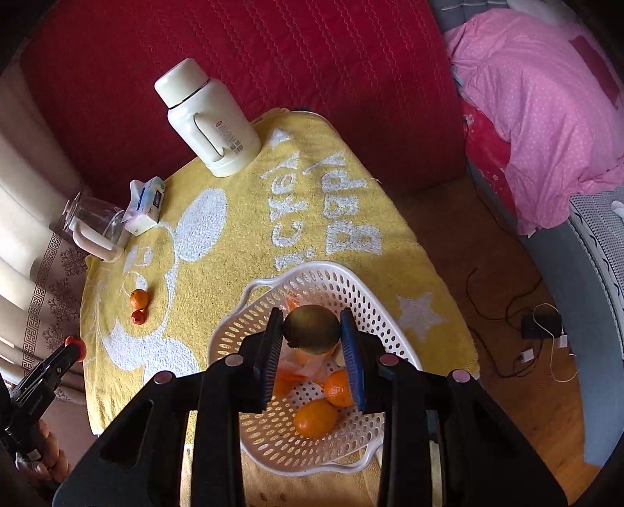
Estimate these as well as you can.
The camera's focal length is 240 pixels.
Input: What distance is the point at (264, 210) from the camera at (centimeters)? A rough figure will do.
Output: About 36cm.
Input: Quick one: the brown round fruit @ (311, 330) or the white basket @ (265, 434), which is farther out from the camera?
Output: The white basket.
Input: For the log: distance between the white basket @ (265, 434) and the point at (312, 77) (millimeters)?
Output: About 981mm.
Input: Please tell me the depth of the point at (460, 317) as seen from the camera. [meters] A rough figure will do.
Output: About 0.22m.
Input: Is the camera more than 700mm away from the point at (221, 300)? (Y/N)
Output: N.
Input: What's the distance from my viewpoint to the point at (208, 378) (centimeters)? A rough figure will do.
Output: About 7cm.
